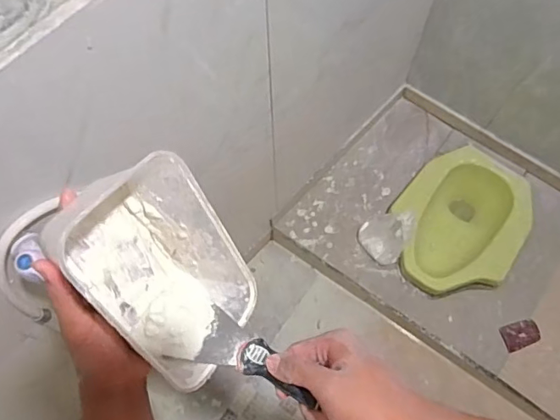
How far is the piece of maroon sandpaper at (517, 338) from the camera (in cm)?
140.4
